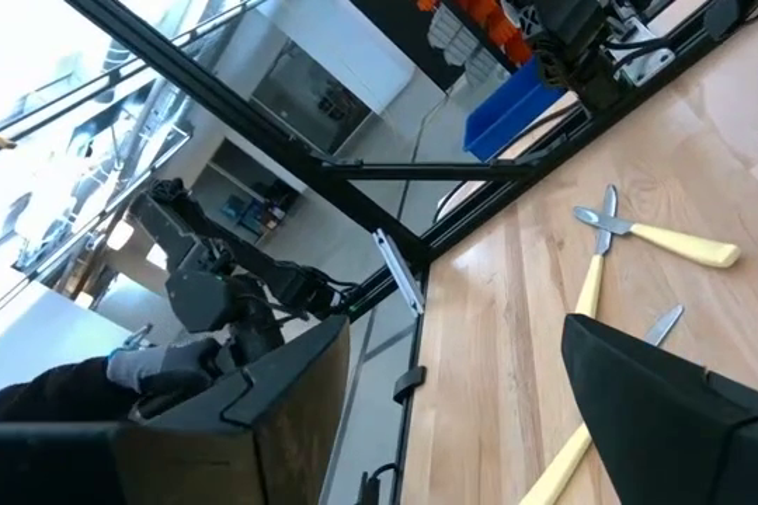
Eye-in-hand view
If someone said the pale yellow handle at (712, 253) is to the right of the yellow-handled knife at (587, 302) in this photo, would they be right? Return JSON.
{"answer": "yes"}
Which direction would be a mistaken instruction for sliding from the yellow-handled knife at (587, 302) over to the pale yellow handle at (712, 253) in this image, right or left? Return JSON.
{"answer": "left"}
